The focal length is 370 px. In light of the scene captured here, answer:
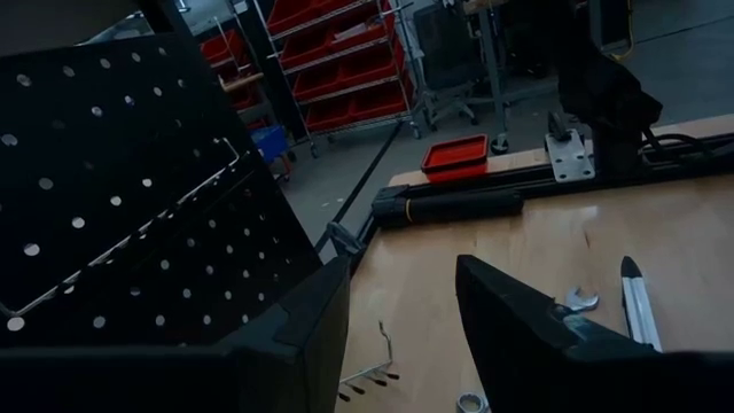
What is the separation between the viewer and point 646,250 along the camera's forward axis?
0.393 meters

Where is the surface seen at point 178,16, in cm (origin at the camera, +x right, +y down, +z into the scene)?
(-19.7, -19.9, 37.7)

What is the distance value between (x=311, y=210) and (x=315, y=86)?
4.855 feet

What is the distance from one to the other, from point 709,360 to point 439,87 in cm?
357.4

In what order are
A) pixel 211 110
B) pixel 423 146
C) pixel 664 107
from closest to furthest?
pixel 211 110
pixel 664 107
pixel 423 146

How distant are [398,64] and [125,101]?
3332 mm

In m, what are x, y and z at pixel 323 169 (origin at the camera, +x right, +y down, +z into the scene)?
(-0.444, -0.398, 3.616)

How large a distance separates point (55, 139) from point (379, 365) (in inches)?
13.11

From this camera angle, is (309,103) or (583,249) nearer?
(583,249)

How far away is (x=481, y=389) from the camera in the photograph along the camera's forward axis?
0.320m

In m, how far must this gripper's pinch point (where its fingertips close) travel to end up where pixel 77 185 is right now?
0.271

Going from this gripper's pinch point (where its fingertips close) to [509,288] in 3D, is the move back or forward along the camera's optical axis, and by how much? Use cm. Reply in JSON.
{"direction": "back", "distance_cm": 2.8}

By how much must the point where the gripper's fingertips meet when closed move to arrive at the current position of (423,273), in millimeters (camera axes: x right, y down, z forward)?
(60, 64, 375)

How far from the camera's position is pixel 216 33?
4672 millimetres

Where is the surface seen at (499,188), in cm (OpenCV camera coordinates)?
(20.0, -3.3, 57.1)

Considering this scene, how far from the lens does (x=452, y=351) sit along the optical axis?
0.365 meters

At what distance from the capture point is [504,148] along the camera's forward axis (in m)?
2.578

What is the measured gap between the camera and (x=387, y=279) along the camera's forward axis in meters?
0.500

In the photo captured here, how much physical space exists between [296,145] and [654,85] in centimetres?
330.0

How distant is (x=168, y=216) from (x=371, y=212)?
35.6cm

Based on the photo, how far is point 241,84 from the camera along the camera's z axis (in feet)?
11.821

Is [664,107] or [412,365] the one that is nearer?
[412,365]

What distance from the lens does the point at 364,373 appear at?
1.233 ft

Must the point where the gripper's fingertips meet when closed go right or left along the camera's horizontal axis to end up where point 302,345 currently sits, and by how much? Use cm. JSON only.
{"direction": "left", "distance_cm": 2.1}

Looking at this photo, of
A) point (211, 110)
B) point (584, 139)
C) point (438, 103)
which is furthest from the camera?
point (438, 103)

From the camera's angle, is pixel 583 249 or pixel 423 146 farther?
pixel 423 146

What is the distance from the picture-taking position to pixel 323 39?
355.1 centimetres
